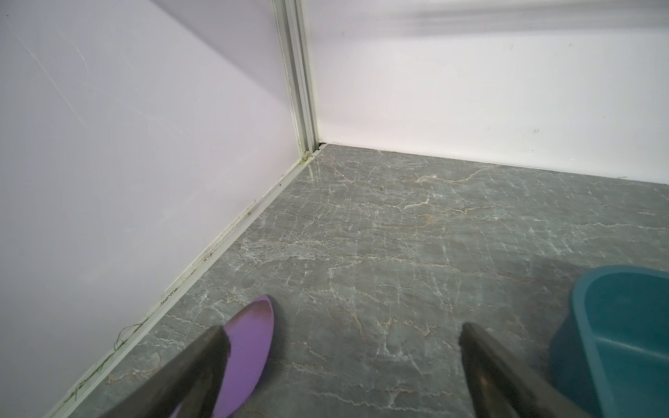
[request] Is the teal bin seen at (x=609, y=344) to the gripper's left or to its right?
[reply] Right.
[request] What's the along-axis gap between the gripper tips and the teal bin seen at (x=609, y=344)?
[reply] 45 millimetres.
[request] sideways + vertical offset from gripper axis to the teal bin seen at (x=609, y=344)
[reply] Right: 196 millimetres; down: 71 millimetres.
